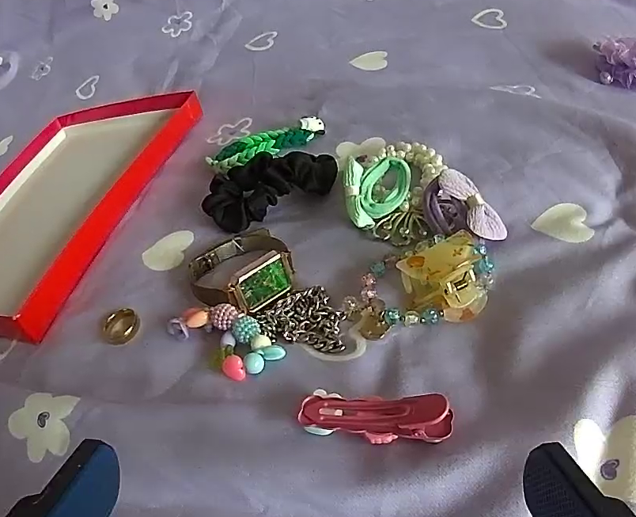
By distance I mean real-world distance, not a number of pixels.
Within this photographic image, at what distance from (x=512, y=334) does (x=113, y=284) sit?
9.49 inches

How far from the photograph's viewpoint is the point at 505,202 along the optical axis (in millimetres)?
272

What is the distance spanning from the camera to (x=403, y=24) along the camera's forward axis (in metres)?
0.465

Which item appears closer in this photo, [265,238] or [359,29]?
[265,238]

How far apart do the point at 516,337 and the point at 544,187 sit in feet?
0.384

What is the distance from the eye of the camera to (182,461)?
0.578 ft

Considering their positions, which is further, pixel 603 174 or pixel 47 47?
pixel 47 47

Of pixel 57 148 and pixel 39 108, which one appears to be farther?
pixel 39 108

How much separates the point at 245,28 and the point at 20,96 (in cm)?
36.9

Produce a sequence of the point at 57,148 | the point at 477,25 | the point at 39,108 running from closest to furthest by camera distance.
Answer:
1. the point at 477,25
2. the point at 57,148
3. the point at 39,108

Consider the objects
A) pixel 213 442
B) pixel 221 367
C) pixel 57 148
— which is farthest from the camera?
pixel 57 148

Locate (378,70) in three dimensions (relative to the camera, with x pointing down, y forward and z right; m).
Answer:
(-0.170, 0.416, 0.054)

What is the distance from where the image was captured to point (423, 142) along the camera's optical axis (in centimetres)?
32.5

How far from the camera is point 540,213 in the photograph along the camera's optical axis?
261mm

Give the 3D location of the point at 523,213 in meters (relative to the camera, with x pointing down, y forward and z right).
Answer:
(-0.028, 0.264, 0.118)

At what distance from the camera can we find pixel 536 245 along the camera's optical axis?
24.4cm

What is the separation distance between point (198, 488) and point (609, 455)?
0.513 ft

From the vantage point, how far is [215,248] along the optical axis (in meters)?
0.292

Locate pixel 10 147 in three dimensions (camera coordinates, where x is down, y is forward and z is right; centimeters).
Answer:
(-15.5, 54.2, -40.3)

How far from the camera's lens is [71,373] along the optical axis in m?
0.244

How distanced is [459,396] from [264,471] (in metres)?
0.083

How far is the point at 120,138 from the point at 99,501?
459 mm

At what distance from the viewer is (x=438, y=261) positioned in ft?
0.738
